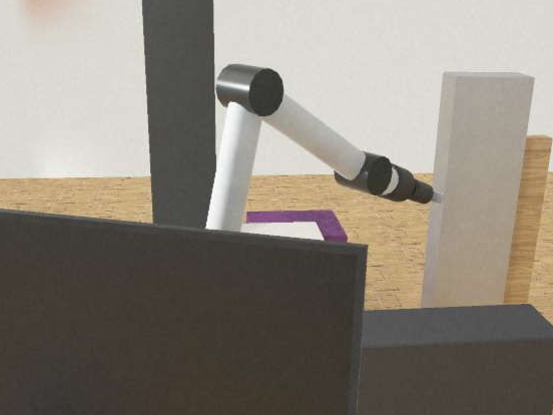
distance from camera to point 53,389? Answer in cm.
73.1cm

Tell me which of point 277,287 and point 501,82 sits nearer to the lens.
Point 277,287

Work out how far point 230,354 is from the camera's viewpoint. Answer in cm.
66.3cm

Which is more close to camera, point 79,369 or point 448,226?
Point 79,369

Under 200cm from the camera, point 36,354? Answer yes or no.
Yes

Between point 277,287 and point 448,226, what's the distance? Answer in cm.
191.9cm

